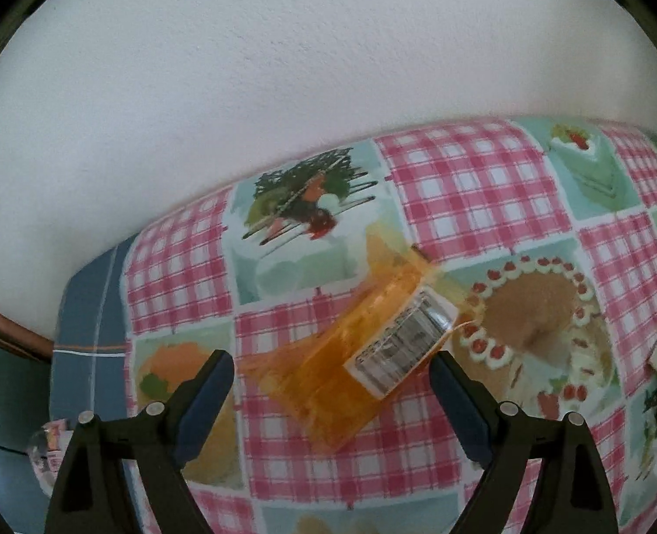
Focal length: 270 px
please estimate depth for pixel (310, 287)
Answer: 16.1 centimeters
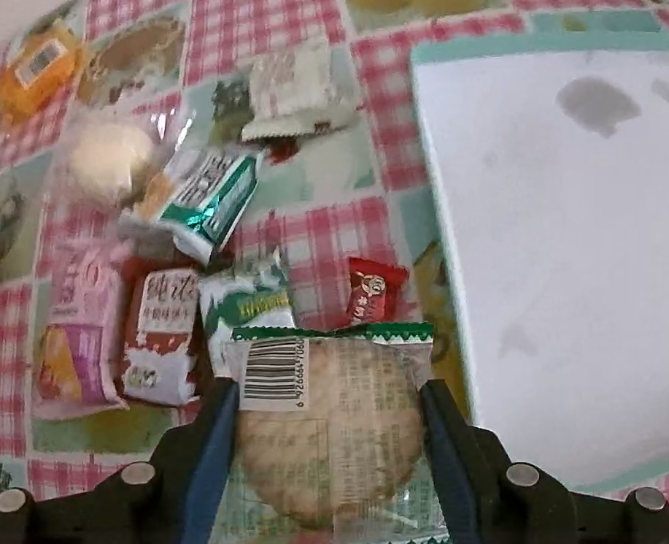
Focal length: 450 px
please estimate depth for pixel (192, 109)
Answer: 28.5 centimeters
